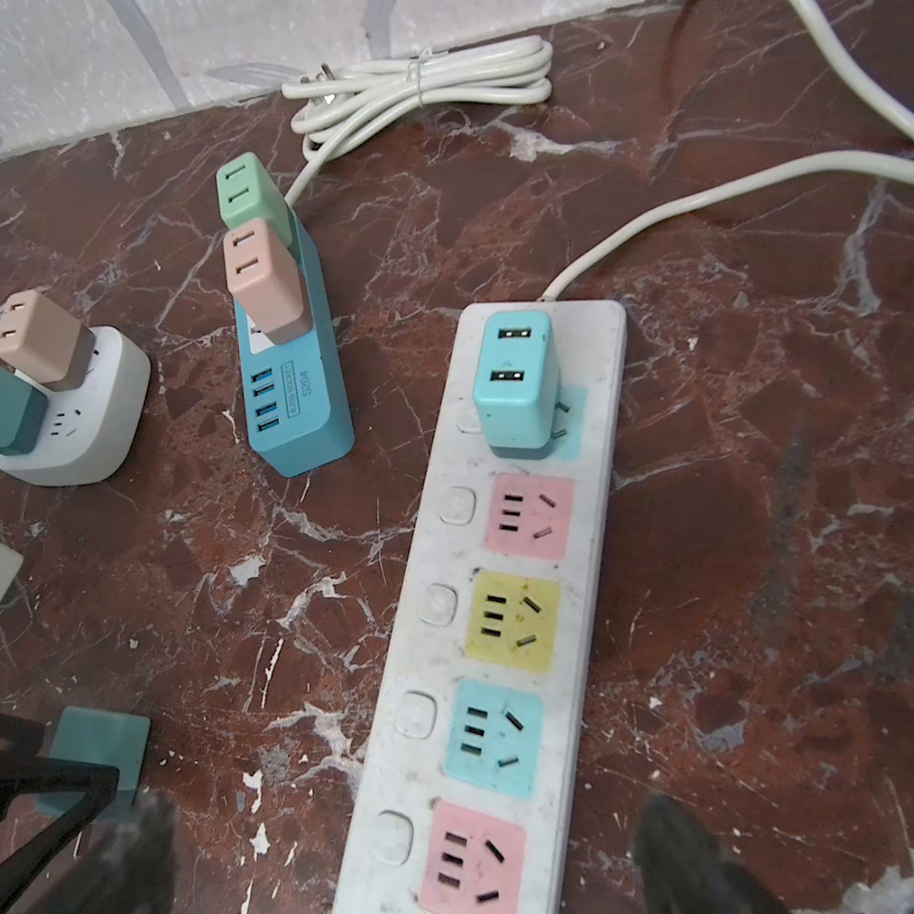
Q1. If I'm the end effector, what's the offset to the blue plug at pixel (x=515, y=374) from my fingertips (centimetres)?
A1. right: 4.7 / up: 3.2 / forward: 14.8

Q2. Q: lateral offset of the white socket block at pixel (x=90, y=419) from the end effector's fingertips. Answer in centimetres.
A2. left: 18.8

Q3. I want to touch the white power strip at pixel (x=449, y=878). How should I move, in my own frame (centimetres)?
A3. right: 2.0 / down: 11.7 / forward: 6.1

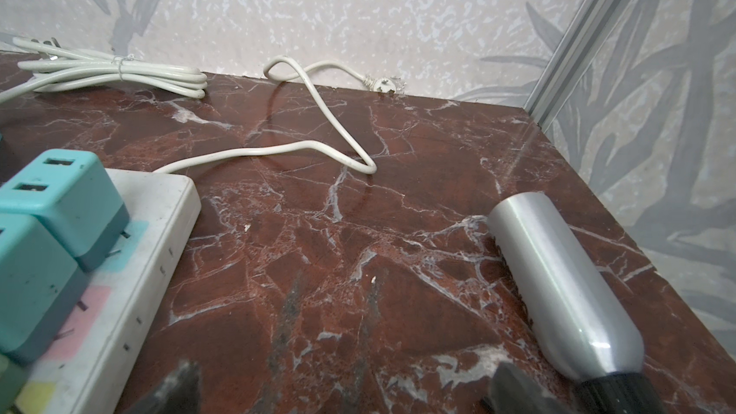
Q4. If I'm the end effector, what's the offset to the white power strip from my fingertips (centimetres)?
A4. left: 10.9 / down: 2.9 / forward: 1.5

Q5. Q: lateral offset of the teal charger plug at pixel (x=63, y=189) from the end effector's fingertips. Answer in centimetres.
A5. left: 12.2

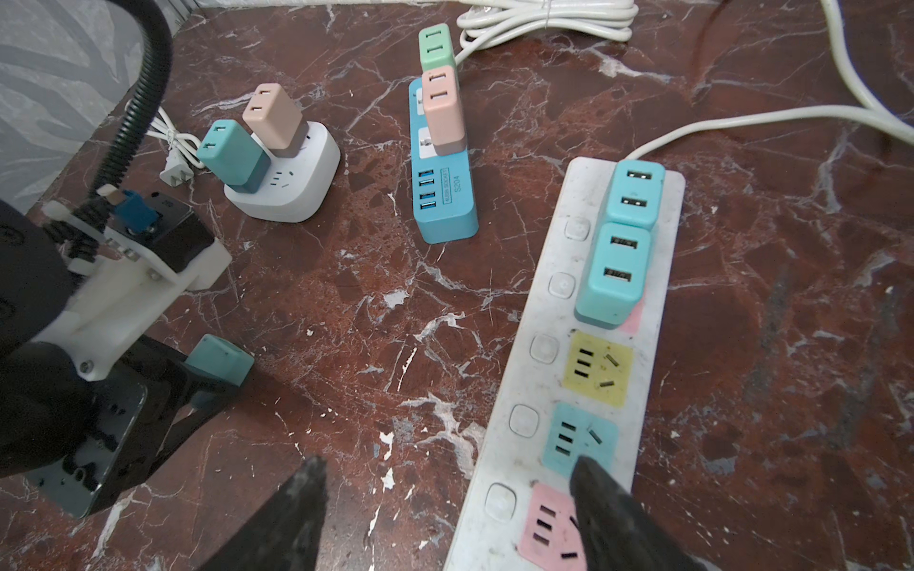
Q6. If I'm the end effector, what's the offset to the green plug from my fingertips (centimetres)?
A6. left: 0.3 / up: 13.2 / forward: 25.0

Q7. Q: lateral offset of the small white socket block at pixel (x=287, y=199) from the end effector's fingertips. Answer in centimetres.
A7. left: 14.1

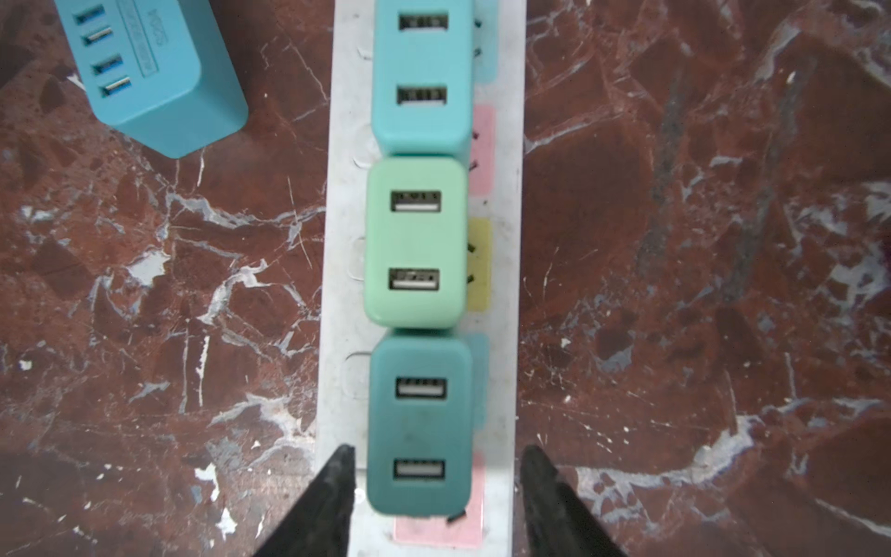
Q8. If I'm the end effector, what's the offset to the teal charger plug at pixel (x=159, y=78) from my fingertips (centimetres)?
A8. left: 11.1 / up: 9.9 / forward: 9.0

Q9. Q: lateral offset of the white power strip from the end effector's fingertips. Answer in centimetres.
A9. left: 1.6

